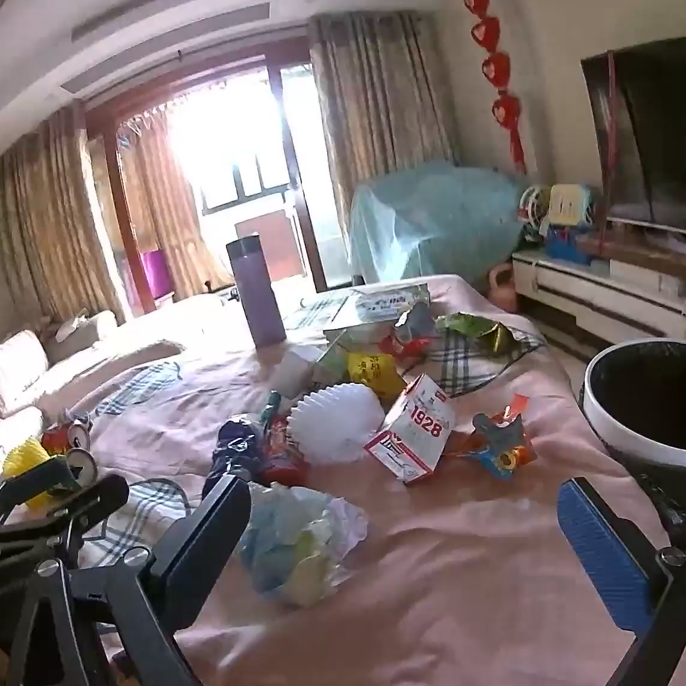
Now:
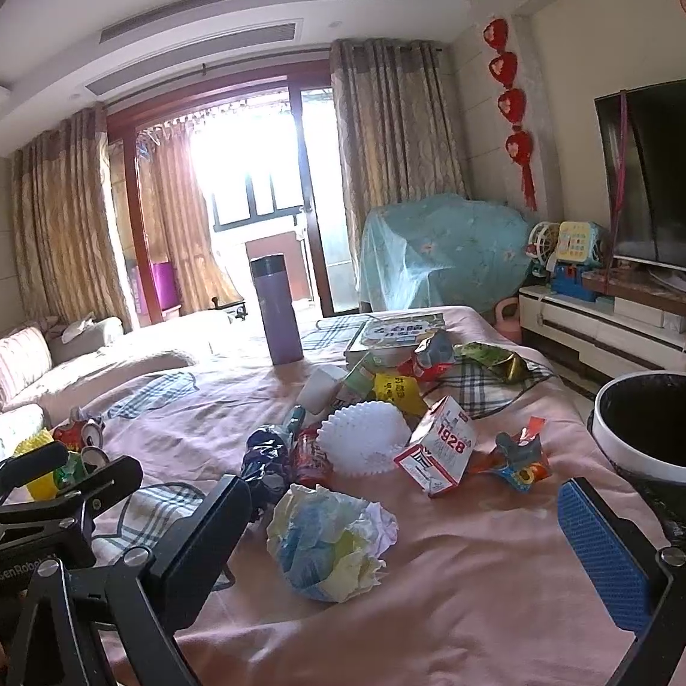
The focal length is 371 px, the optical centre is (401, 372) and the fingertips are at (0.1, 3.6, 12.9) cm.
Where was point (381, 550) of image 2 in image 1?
[348, 548]
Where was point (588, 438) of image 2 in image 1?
[578, 415]
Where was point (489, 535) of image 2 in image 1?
[467, 529]
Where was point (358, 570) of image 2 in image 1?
[318, 574]
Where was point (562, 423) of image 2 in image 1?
[550, 399]
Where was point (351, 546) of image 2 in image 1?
[310, 549]
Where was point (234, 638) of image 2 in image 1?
[203, 642]
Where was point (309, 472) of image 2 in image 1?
[279, 463]
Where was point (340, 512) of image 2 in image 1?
[300, 511]
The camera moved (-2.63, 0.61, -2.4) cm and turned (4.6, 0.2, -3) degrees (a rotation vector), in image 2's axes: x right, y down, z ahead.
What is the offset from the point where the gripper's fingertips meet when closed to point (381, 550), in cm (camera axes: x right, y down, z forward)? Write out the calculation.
Match in image 1: (348, 548)
Lens distortion: too large to triangulate
Depth by eye ~ 22.8 cm
Right of the camera ~ -1.3 cm
Down from the camera ~ 12.0 cm
From the fingertips = (right, down, depth) - fingertips = (-1.3, 12.0, 22.8) - (0.1, 3.6, 12.9) = (-1.4, 8.4, 9.9) cm
Would the fingertips close on that exact spot? no
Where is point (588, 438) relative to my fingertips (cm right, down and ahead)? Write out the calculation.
Match in image 1: (578, 415)
Lens distortion: too large to triangulate
Depth by eye ~ 30.9 cm
Right of the camera ~ 17.3 cm
Down from the camera ~ 6.1 cm
From the fingertips = (right, down, depth) - fingertips = (17.3, 6.1, 30.9) - (0.1, 3.6, 12.9) = (17.2, 2.5, 18.0) cm
Would the fingertips close on that exact spot? no
